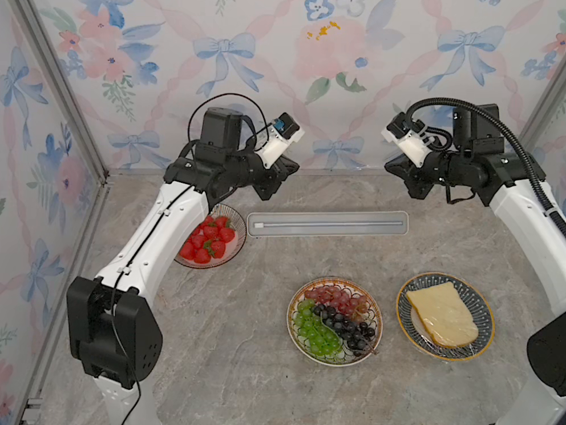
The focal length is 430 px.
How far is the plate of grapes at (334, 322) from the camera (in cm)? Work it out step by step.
Endpoints: (334, 277), (334, 367)
Real span ≈ 19.7 cm
Span in pixels = 367 - 277 = 90 px
Distance from the camera = focal length * real span / span in pixels = 430 * 19.7 / 90 = 94.1 cm
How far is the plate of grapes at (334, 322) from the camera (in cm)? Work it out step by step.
Endpoints: (285, 322), (383, 322)
Real span ≈ 21.0 cm
Span in pixels = 383 - 285 = 98 px
Distance from the camera = focal length * real span / span in pixels = 430 * 21.0 / 98 = 92.1 cm
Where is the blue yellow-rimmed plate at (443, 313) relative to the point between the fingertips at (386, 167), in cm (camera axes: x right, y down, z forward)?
14.3, 30.6, 8.4
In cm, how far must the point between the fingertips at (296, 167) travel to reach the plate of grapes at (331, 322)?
33.3
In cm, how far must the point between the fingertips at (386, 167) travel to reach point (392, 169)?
1.7
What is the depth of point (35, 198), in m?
0.965
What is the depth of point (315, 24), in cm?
94.0
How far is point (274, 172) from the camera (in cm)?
72.5
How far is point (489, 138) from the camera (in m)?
0.633
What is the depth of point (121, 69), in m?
1.025
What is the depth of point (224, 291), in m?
0.996
